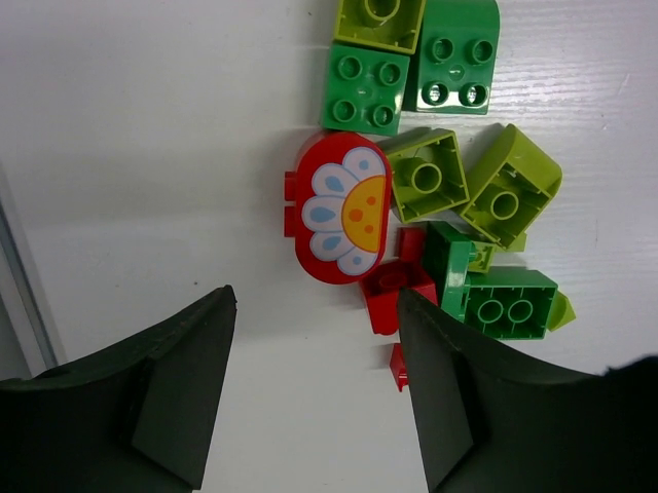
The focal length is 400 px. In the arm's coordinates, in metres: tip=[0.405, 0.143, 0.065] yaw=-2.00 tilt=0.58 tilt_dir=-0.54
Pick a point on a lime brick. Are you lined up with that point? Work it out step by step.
Lime brick: at (427, 175)
Going straight down, the gripper lands at: (312, 273)
Gap right in the picture ≈ 0.051 m
Gap up in the picture ≈ 0.039 m
Picture right, in the arm's axes = (cos(yaw), sin(yaw)) = (cos(-2.00), sin(-2.00)) = (-0.416, -0.909)
Picture up, in the arm's axes = (-sin(yaw), cos(yaw)) = (0.909, -0.416)
Move = gap right * picture right + gap up * picture up = 0.051 * (-0.416, -0.909) + 0.039 * (0.909, -0.416) = (0.014, -0.063) m
Goal = tip + move = (0.405, 0.143) + (0.014, -0.063) = (0.419, 0.080) m
Distance to move = sqrt(0.014^2 + (-0.063)^2) = 0.065 m
Lined up (within 0.02 m)? 0.065 >= 0.02, so no
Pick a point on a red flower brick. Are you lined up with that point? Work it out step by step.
Red flower brick: at (344, 221)
Going straight down, the gripper lands at: (312, 273)
Gap right in the picture ≈ 0.013 m
Gap up in the picture ≈ 0.022 m
Picture right, in the arm's axes = (cos(yaw), sin(yaw)) = (cos(-2.00), sin(-2.00)) = (-0.416, -0.909)
Picture up, in the arm's axes = (-sin(yaw), cos(yaw)) = (0.909, -0.416)
Move = gap right * picture right + gap up * picture up = 0.013 * (-0.416, -0.909) + 0.022 * (0.909, -0.416) = (0.015, -0.021) m
Goal = tip + move = (0.405, 0.143) + (0.015, -0.021) = (0.420, 0.122) m
Distance to move = sqrt(0.015^2 + (-0.021)^2) = 0.026 m
Lined up (within 0.02 m)? 0.026 >= 0.02, so no
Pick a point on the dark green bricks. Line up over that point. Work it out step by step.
Dark green bricks: at (363, 87)
Going straight down, the gripper lands at: (312, 273)
Gap right in the picture ≈ 0.021 m
Gap up in the picture ≈ 0.074 m
Picture right, in the arm's axes = (cos(yaw), sin(yaw)) = (cos(-2.00), sin(-2.00)) = (-0.416, -0.909)
Picture up, in the arm's axes = (-sin(yaw), cos(yaw)) = (0.909, -0.416)
Move = gap right * picture right + gap up * picture up = 0.021 * (-0.416, -0.909) + 0.074 * (0.909, -0.416) = (0.059, -0.050) m
Goal = tip + move = (0.405, 0.143) + (0.059, -0.050) = (0.464, 0.093) m
Distance to move = sqrt(0.059^2 + (-0.050)^2) = 0.077 m
Lined up to begin with (within 0.02 m)? 0.077 >= 0.02, so no
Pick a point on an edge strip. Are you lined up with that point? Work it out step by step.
Edge strip: at (15, 288)
Going straight down, the gripper lands at: (312, 273)
Gap right in the picture ≈ -0.144 m
Gap up in the picture ≈ -0.014 m
Picture right, in the arm's axes = (cos(yaw), sin(yaw)) = (cos(-2.00), sin(-2.00)) = (-0.416, -0.909)
Picture up, in the arm's axes = (-sin(yaw), cos(yaw)) = (0.909, -0.416)
Move = gap right * picture right + gap up * picture up = -0.144 * (-0.416, -0.909) + (-0.014) * (0.909, -0.416) = (0.047, 0.137) m
Goal = tip + move = (0.405, 0.143) + (0.047, 0.137) = (0.452, 0.280) m
Distance to move = sqrt(0.047^2 + 0.137^2) = 0.145 m
Lined up (within 0.02 m)? 0.145 >= 0.02, so no
